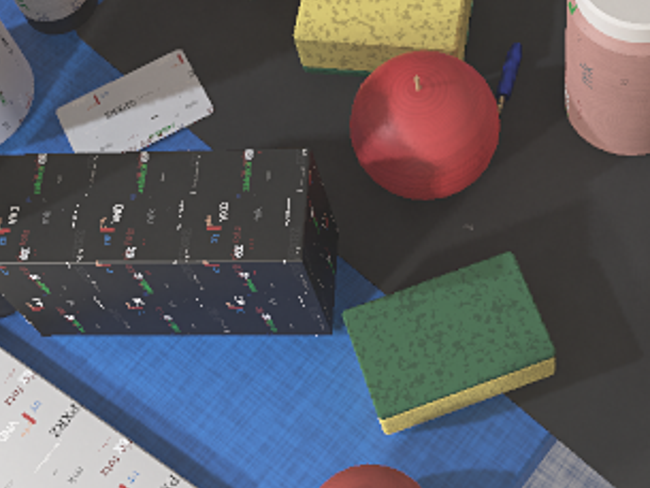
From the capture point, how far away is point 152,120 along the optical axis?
2.517 feet

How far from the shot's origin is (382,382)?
639 millimetres

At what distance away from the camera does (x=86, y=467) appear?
2.186 ft

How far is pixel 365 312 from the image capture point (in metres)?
0.657

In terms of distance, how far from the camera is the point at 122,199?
0.632m

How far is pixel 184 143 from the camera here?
2.494 ft

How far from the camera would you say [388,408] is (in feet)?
2.076
